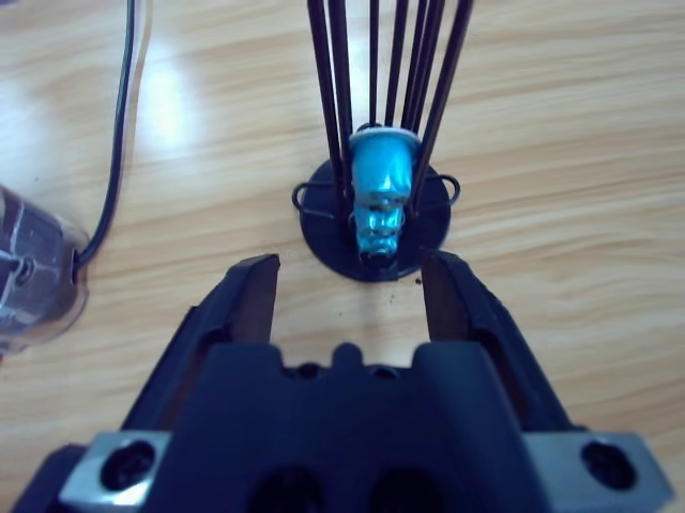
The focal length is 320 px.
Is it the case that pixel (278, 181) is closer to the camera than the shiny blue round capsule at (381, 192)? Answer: No
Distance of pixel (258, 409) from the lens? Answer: 4.9cm
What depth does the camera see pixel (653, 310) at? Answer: 21.2cm
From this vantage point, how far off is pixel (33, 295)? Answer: 19.2cm
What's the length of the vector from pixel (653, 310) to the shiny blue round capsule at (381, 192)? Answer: 21.7cm
